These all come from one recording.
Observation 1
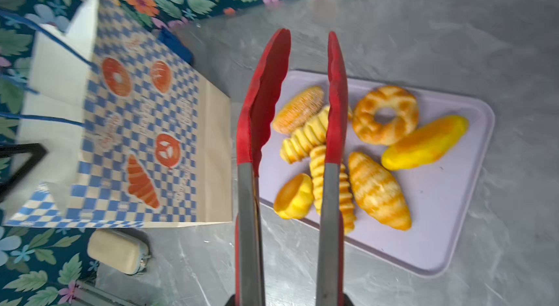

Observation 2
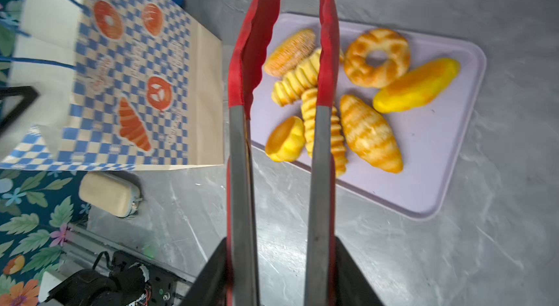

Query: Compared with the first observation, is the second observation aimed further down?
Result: yes
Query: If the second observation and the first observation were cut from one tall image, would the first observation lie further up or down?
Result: up
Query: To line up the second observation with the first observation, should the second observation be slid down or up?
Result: down
